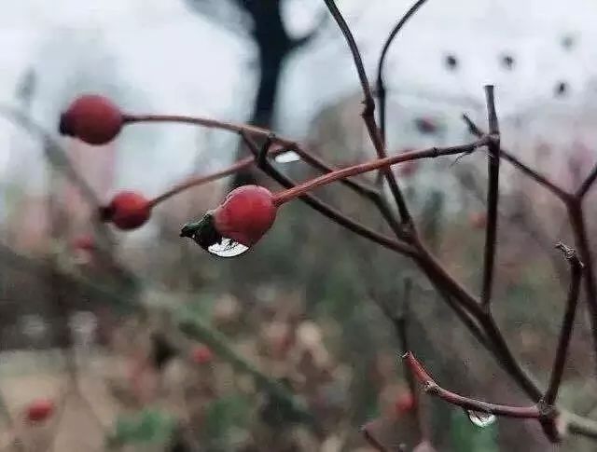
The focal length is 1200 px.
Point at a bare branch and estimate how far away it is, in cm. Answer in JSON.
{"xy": [491, 198], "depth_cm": 18.8}
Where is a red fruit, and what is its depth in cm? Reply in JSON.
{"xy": [245, 214], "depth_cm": 15.2}
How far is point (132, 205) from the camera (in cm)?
21.3
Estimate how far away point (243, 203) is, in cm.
15.3
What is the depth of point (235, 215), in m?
0.152
